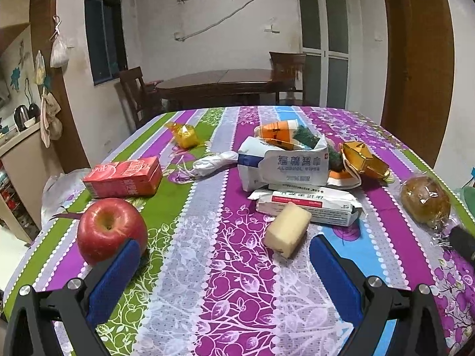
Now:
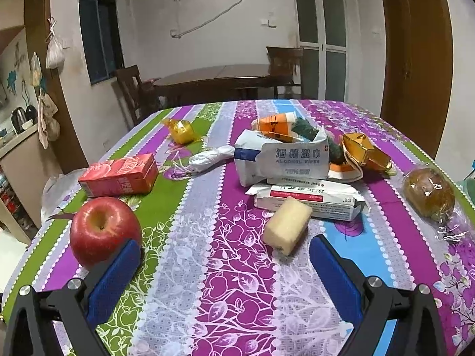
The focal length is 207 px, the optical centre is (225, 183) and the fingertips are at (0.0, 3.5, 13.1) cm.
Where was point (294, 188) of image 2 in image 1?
[295, 194]
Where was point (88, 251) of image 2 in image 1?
[96, 250]
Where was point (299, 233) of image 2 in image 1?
[299, 237]
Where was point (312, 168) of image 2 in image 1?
[312, 175]
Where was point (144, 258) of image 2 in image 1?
[149, 258]
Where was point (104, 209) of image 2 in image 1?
[111, 210]
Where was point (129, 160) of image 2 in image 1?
[134, 163]
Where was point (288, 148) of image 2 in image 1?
[290, 155]
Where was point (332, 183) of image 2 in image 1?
[331, 190]
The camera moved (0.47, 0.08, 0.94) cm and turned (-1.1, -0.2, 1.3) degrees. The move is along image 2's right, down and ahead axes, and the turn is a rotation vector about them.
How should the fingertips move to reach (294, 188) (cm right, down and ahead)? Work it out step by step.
Same point in image 1: (295, 194)
Lens distortion: small
Corrected for the turn = (295, 194) rotated by (1.1, 0.2, -1.3) degrees = (296, 188)
Shift in x = 296 - 294 = 2 px, too small to triangulate
Depth by eye: about 21.7 cm
Right of the camera: about 7.5 cm
Down from the camera: about 0.5 cm
Offset = (right, down, depth) - fingertips = (7.5, 0.5, 21.7) - (0.0, 3.5, 13.1) = (7.5, -3.0, 8.6) cm
Between the fingers? no
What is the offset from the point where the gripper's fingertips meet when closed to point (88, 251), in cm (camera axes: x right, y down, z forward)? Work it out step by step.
Same point in image 1: (96, 250)
Lens distortion: too large to triangulate
Depth by eye: about 13.7 cm
Right of the camera: about -11.4 cm
Down from the camera: about 5.6 cm
Offset = (right, down, depth) - fingertips = (-11.4, 5.6, 13.7) - (0.0, 3.5, 13.1) = (-11.4, 2.1, 0.6) cm
Between the fingers? no
